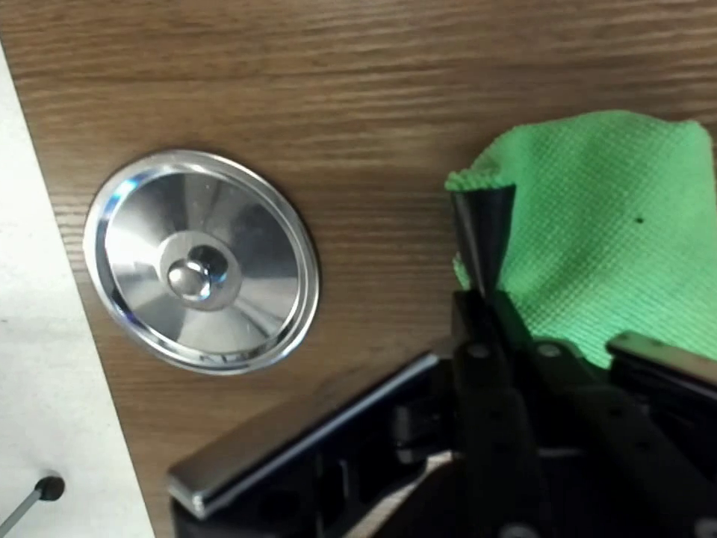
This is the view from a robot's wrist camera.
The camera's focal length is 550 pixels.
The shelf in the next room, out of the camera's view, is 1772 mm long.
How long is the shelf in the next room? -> The shelf in the next room is 1772 mm long.
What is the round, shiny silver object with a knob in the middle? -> A metal lid
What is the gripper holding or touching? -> A green cloth
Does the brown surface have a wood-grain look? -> Yes, it does
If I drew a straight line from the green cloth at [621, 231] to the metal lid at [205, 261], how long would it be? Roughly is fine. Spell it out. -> Sixteen centimetres.
